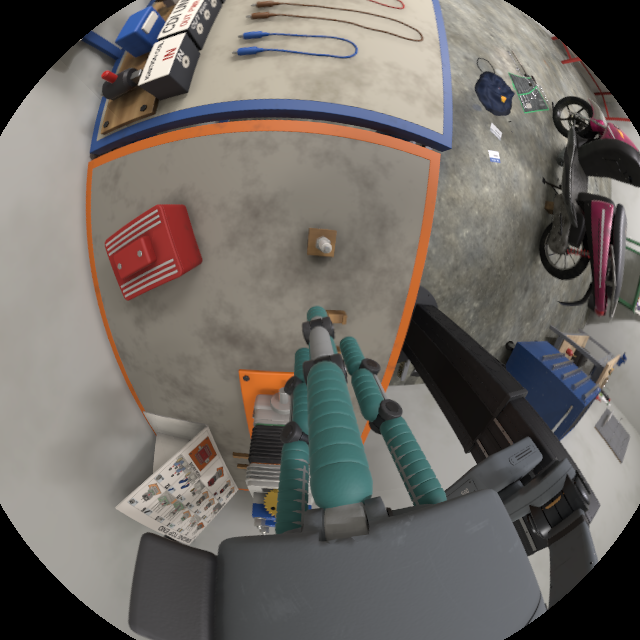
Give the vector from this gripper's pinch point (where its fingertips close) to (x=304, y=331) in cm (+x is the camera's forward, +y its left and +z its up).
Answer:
(-4.4, 1.3, 1.4)

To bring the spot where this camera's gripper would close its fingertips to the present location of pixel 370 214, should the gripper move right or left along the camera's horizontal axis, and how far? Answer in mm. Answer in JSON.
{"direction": "right", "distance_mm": 63}

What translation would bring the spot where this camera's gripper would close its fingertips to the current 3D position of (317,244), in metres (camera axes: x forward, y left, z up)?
(0.073, 0.006, 0.108)

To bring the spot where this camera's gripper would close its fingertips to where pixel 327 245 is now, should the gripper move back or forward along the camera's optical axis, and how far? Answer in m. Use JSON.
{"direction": "forward", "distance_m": 0.044}

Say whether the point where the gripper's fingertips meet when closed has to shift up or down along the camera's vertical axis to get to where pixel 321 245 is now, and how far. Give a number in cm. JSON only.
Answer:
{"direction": "up", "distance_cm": 9.9}

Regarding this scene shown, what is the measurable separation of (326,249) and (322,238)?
0.133ft

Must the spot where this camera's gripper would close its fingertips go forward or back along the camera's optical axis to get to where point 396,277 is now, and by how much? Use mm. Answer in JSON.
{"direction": "forward", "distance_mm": 136}

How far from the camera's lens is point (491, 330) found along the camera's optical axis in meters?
1.41

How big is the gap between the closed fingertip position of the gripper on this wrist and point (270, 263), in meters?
0.16

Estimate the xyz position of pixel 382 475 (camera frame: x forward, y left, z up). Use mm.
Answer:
(890, -311, -774)

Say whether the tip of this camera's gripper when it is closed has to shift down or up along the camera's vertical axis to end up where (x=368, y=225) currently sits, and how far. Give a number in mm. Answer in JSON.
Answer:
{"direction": "up", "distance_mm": 147}

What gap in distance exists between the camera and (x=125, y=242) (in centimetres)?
18.7

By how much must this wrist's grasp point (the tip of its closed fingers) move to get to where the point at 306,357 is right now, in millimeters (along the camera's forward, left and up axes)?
(0, 14, -9)

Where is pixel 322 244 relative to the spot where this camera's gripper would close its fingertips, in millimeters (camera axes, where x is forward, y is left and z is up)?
(46, 1, 99)

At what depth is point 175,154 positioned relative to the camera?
0.648 feet

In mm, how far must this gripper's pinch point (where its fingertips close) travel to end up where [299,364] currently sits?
24

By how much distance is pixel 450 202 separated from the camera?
3.189 feet

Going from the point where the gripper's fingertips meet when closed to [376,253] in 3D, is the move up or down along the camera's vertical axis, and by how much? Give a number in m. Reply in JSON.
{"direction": "up", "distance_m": 0.113}
